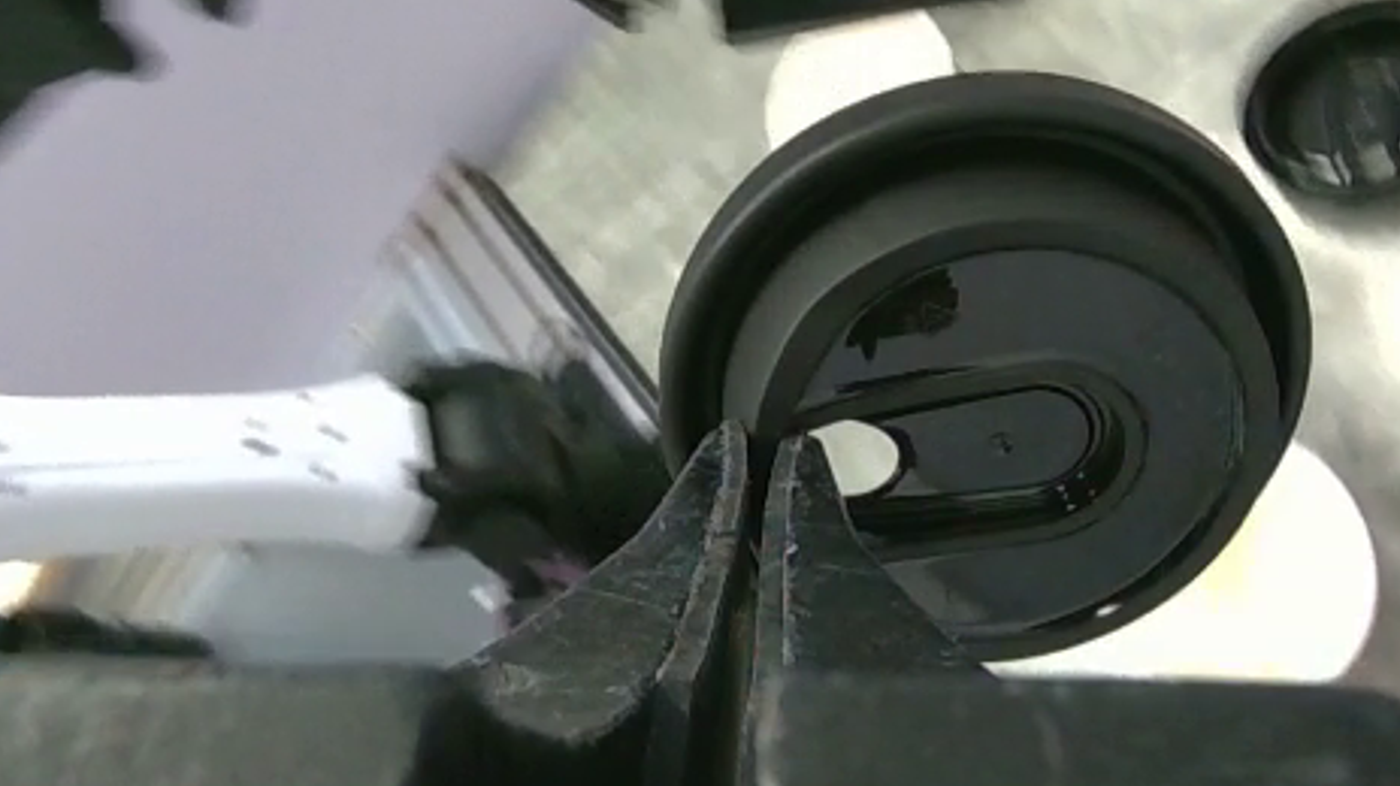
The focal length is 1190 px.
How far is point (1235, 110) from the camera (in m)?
0.502
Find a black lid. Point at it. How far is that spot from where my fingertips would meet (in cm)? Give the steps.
Where the fingertips would meet: at (763, 465), depth ≈ 14.9 cm
Black lid: at (1087, 358), depth ≈ 14.7 cm
Forward = object depth − fingertip depth = 14.7 − 14.9 = -0.2 cm
Right of the fingertips ≈ 4.0 cm
Down from the fingertips ≈ -1.3 cm
Distance = √(forward² + right² + down²) = √((-0.2)² + 4.0² + (-1.3)²) = 4.2 cm
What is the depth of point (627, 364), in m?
0.677
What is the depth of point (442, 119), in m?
0.785
